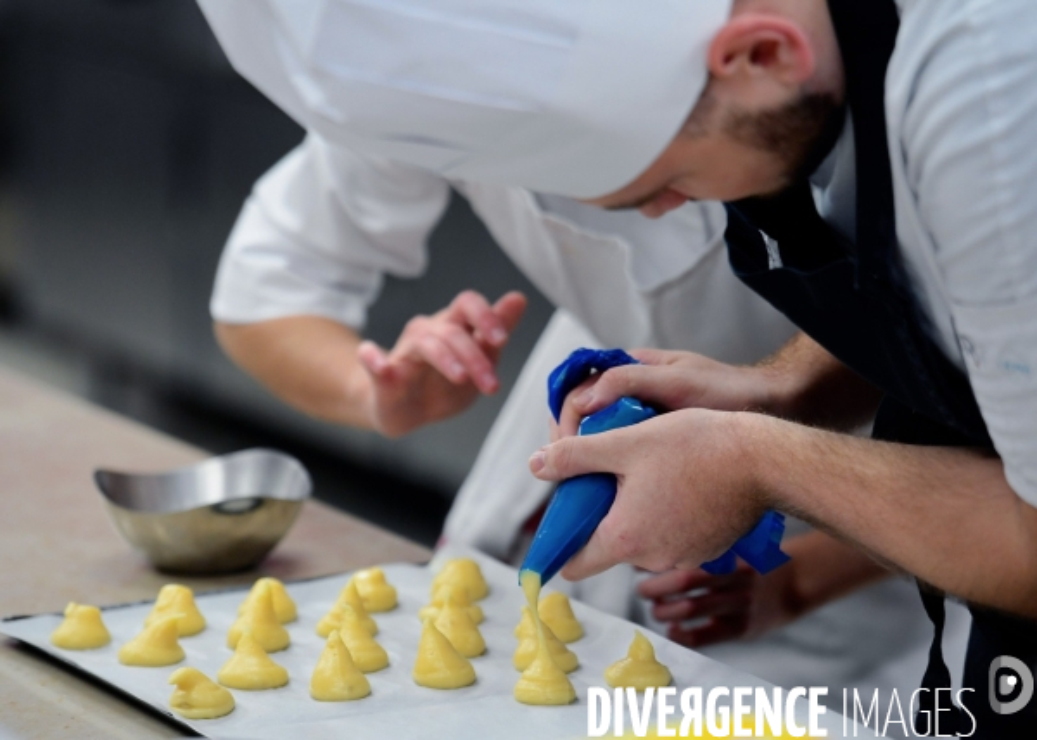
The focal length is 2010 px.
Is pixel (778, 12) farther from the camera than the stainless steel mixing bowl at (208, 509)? No
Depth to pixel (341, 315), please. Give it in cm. 189.8 centimetres
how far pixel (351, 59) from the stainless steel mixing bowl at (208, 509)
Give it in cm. 43.5 centimetres
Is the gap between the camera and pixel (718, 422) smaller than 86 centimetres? No
